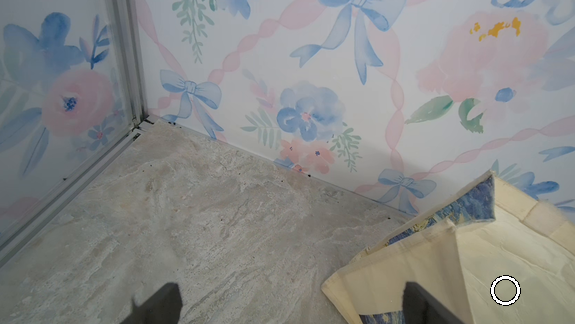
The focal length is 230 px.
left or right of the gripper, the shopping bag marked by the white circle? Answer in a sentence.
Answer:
Relative to my fingers, the shopping bag marked by the white circle is on my right.
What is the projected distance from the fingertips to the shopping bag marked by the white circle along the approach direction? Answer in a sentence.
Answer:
Along the gripper's pointing direction, the shopping bag marked by the white circle lies ahead of the fingertips by 173 mm.
